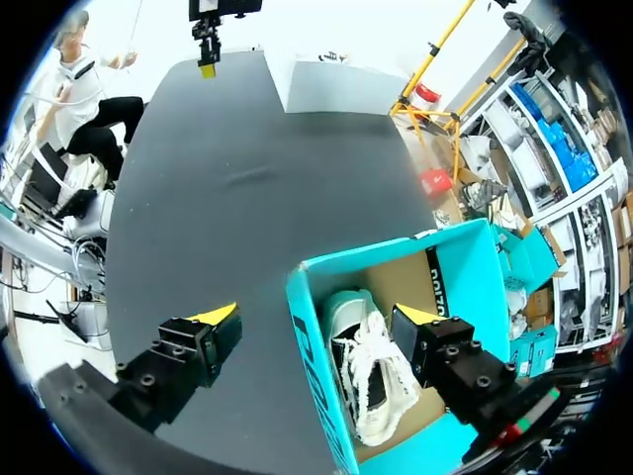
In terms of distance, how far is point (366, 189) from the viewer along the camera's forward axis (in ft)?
1.271

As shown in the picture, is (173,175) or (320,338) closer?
(320,338)

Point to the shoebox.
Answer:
(306, 340)

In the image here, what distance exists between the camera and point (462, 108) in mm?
1259

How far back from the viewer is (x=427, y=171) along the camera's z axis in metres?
1.314

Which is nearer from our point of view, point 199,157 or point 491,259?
point 491,259

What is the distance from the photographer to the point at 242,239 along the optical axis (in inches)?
12.05

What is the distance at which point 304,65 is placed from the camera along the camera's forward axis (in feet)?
0.973

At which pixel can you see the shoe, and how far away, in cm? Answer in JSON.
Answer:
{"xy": [368, 380], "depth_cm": 19.7}

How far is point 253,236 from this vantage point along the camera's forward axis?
1.023 feet

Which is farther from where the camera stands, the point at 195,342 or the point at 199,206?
the point at 199,206

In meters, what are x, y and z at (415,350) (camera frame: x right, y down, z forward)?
(0.046, 0.055, 0.080)

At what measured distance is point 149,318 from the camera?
22.8 cm

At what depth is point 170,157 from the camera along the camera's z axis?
0.316 meters

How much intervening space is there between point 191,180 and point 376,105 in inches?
18.29

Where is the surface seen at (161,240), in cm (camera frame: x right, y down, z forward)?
(-25.7, 0.9, 27.1)

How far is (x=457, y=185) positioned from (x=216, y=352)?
1.934 meters

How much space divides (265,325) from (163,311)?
0.545 ft
